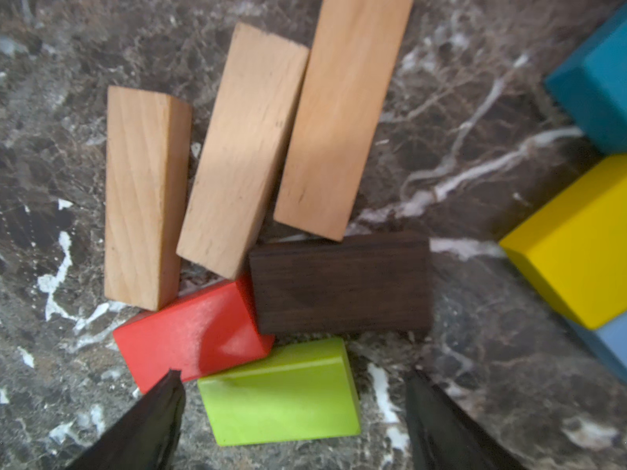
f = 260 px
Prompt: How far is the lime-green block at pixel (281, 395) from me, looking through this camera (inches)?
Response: 3.9 in or so.

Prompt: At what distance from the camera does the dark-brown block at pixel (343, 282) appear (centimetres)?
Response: Roughly 9.0 cm.

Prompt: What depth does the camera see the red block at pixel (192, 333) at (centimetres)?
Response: Roughly 9.8 cm from the viewpoint.

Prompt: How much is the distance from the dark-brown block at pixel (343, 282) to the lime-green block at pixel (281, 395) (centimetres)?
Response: Just about 4.8 cm.

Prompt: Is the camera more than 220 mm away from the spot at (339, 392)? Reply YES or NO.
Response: NO

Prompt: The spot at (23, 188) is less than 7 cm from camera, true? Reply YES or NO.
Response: NO

